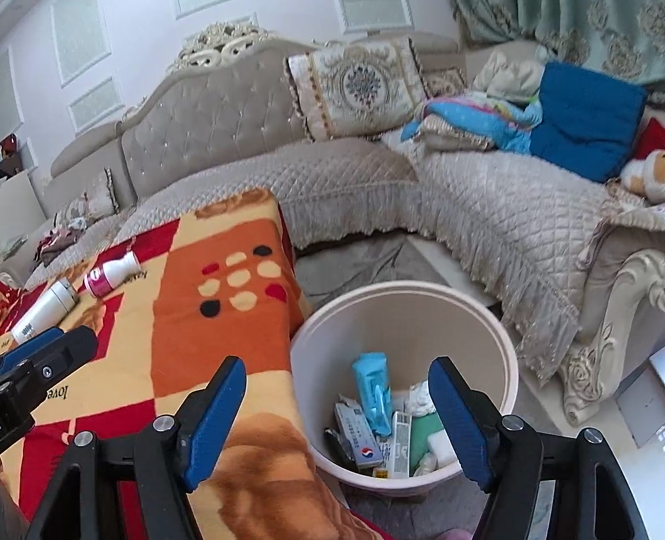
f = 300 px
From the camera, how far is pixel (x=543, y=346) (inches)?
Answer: About 20.9 inches from the camera.
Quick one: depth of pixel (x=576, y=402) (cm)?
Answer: It's roughly 46.9 centimetres from the lens.
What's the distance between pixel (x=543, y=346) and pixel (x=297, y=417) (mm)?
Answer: The distance is about 586 millimetres.
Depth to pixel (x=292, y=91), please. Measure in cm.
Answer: Depth: 137.3 centimetres.
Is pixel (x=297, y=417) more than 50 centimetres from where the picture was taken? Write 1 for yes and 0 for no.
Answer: 0
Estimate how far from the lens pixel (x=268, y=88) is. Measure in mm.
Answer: Estimated at 1375 millimetres.
